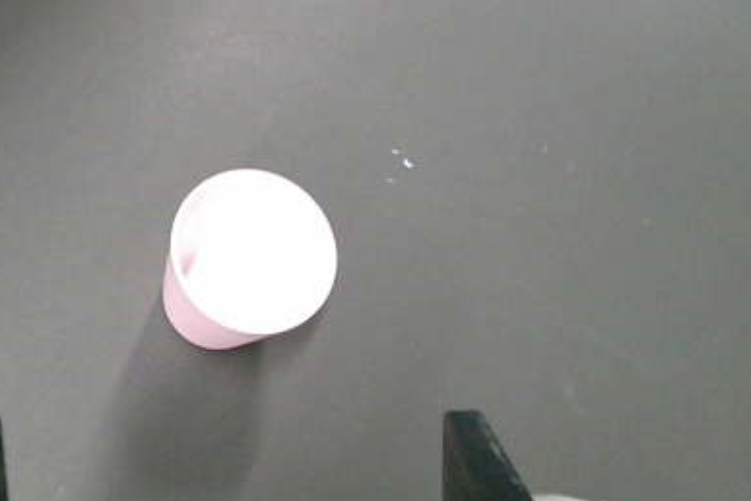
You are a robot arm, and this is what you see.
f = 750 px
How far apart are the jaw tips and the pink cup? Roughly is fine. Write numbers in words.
Nine inches

